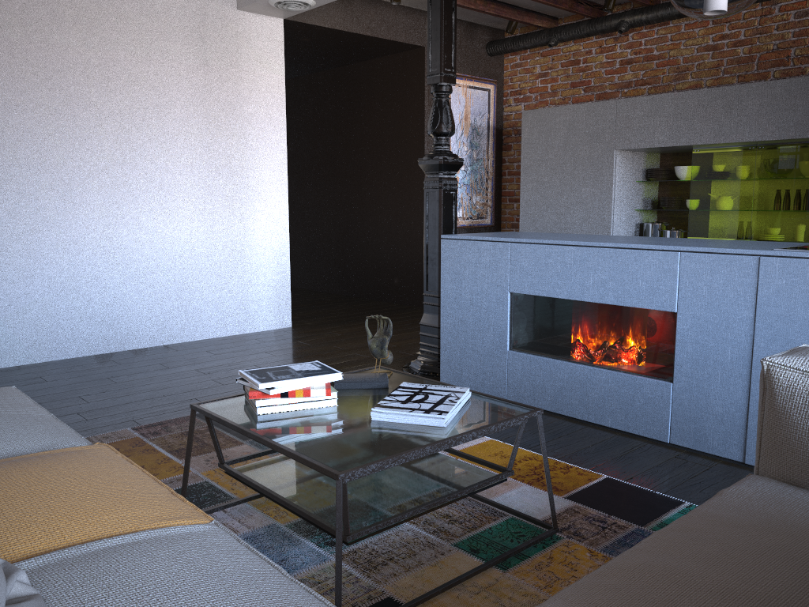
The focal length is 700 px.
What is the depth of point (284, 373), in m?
2.160
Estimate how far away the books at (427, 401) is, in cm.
210.5
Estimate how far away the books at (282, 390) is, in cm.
216.9
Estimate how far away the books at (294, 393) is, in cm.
215.2
